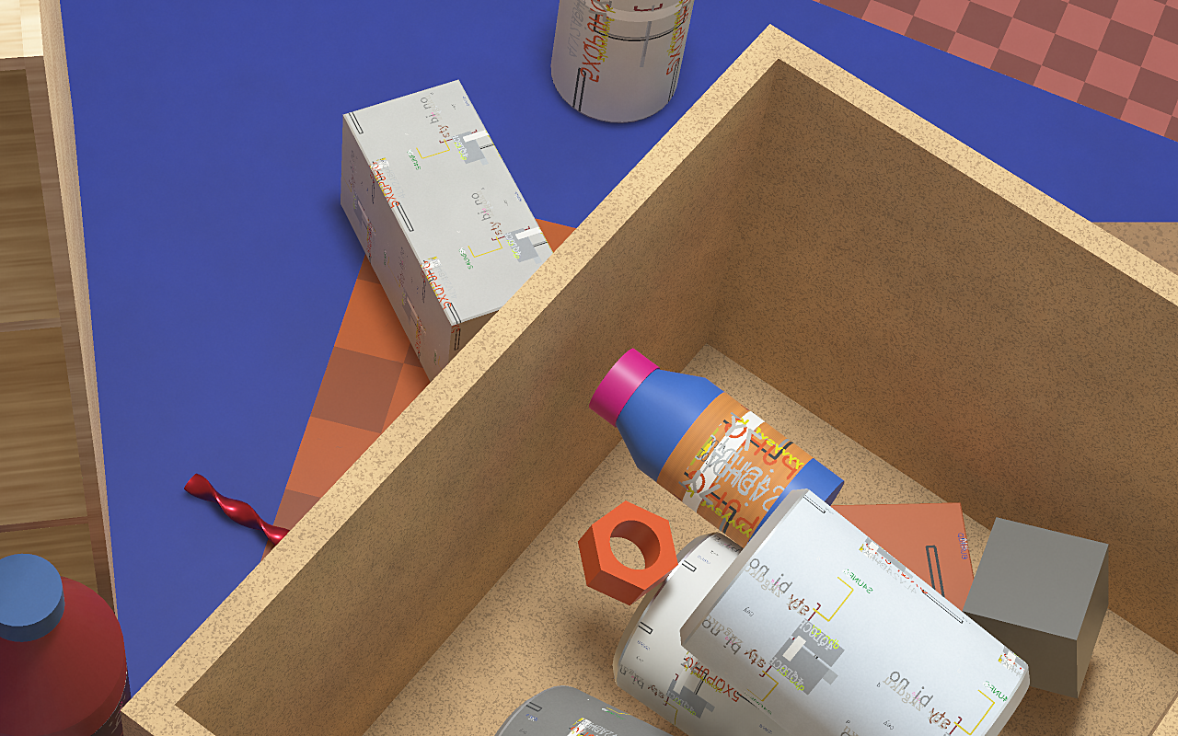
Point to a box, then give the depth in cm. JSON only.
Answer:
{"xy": [437, 217], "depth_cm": 117.1}

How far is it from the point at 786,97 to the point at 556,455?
18.7cm

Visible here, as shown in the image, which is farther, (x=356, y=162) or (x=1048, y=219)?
(x=356, y=162)

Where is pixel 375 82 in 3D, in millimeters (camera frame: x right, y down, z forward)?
(-109, -146, 1302)

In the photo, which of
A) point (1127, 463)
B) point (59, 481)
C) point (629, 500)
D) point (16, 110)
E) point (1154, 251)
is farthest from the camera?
point (1154, 251)

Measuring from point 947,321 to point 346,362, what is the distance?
11.49 inches

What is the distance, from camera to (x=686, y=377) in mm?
1010

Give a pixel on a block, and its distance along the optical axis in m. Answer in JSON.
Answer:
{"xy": [1042, 600], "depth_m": 1.077}

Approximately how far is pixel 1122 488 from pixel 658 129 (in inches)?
12.95

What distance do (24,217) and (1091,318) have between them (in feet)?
1.415

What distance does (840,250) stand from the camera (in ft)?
3.655

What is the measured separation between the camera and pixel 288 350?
1.210 m

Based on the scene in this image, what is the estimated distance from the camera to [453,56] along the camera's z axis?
131.6 cm

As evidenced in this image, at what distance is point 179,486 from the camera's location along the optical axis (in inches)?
45.88

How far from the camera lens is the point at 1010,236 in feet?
3.399

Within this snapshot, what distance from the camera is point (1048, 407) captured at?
1098mm

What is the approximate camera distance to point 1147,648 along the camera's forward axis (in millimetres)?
1166

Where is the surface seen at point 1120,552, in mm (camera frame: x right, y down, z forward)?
(238, 83, 1139)

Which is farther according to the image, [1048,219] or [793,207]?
[793,207]
